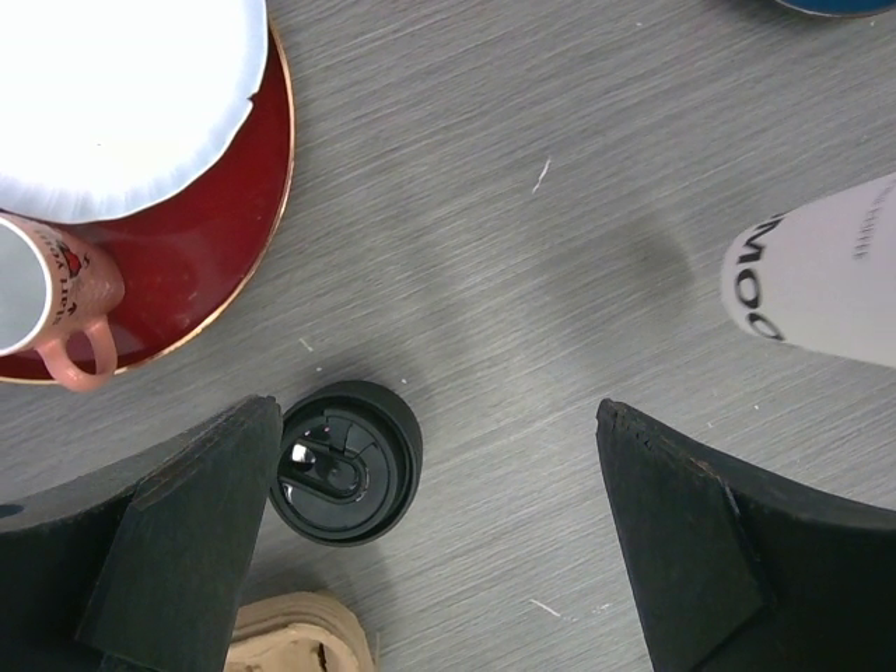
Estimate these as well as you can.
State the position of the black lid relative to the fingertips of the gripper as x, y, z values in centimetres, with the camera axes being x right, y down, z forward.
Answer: (-5.4, 4.9, 14.9)
